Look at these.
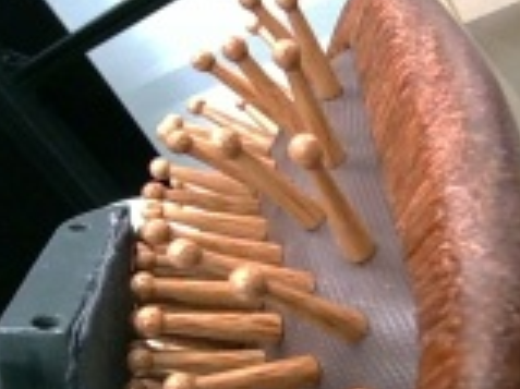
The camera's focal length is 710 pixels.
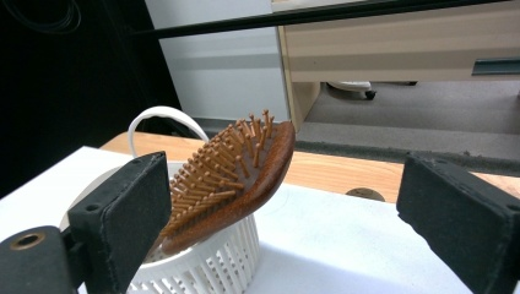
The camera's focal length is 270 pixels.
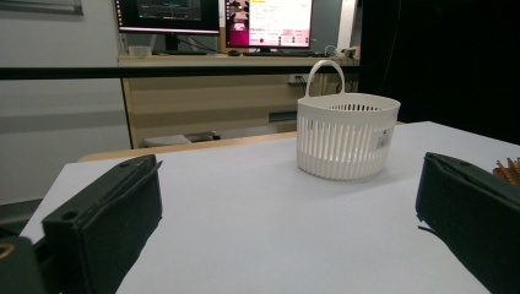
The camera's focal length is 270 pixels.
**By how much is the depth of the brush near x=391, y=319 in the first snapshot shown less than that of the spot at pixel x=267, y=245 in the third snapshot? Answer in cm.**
16.0 cm

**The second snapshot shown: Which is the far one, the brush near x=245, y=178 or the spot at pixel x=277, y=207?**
The spot at pixel x=277, y=207

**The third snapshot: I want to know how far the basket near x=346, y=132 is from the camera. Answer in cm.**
34.4 cm

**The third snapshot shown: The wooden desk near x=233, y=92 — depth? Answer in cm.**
153.9 cm

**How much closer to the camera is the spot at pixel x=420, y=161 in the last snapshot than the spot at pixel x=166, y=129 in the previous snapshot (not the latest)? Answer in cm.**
113.4 cm

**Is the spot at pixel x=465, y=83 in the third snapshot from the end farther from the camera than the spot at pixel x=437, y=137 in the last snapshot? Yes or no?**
No

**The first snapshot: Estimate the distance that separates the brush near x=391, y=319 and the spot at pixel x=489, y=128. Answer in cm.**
2.7 cm

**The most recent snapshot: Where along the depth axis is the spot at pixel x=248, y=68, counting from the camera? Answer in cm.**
120.4 cm

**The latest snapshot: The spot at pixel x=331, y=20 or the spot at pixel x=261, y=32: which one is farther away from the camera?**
The spot at pixel x=331, y=20

